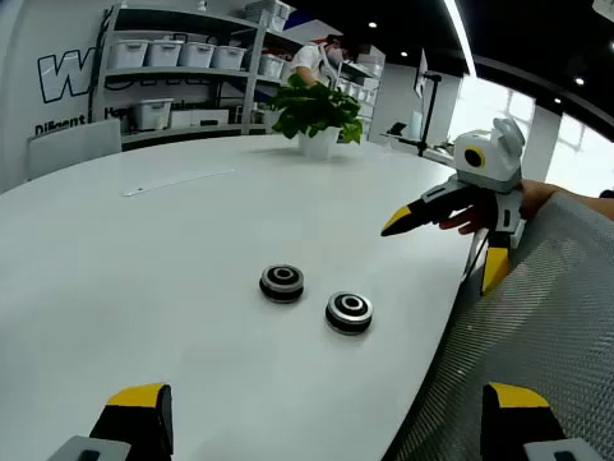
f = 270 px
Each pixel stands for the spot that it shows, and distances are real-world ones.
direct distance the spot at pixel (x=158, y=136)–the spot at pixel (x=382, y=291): 7.6 ft.
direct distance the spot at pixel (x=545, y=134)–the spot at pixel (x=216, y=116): 17.5 ft.
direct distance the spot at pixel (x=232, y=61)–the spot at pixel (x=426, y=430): 8.9 ft.
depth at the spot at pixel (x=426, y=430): 0.5 ft.
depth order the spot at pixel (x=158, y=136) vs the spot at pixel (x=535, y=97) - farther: The spot at pixel (x=535, y=97).
